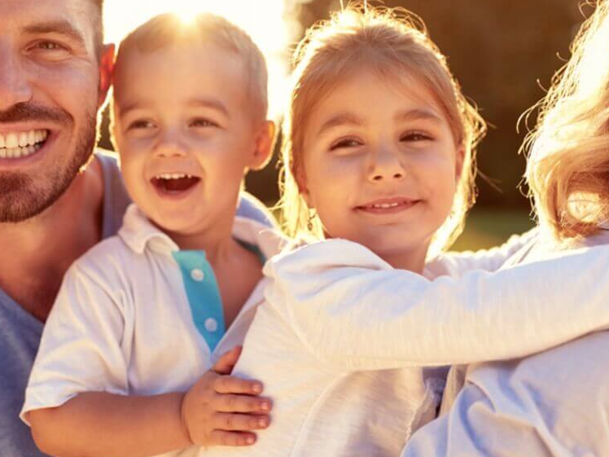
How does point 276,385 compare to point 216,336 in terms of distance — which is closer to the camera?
point 276,385

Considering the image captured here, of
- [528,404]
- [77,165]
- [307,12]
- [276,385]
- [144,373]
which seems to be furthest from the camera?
[307,12]

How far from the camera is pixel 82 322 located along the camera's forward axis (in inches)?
112

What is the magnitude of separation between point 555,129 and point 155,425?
128 cm

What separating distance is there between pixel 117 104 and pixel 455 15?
24276mm

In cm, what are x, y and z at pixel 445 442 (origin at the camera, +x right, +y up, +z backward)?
(28, -43, -204)

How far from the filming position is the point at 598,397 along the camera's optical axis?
1858 millimetres

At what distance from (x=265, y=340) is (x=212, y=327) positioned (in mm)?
487

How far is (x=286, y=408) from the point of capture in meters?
2.44

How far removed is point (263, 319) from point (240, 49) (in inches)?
39.2

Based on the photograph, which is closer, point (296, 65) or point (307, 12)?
point (296, 65)

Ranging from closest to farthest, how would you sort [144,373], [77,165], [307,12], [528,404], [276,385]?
[528,404]
[276,385]
[144,373]
[77,165]
[307,12]

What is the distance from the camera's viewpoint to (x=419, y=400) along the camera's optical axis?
2435mm

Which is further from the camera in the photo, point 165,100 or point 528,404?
point 165,100

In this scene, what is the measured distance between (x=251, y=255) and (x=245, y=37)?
2.33 ft

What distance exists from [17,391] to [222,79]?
1.17m

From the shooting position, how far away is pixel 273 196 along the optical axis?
2323 cm

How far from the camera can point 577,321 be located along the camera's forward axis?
1.92 meters

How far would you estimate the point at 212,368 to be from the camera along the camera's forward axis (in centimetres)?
270

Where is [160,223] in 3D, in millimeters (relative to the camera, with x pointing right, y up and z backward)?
(-425, 15, -3116)

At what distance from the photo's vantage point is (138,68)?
3109 mm

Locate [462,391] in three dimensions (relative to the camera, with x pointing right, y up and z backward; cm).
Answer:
(33, -34, -212)

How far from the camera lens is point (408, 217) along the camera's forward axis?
272cm
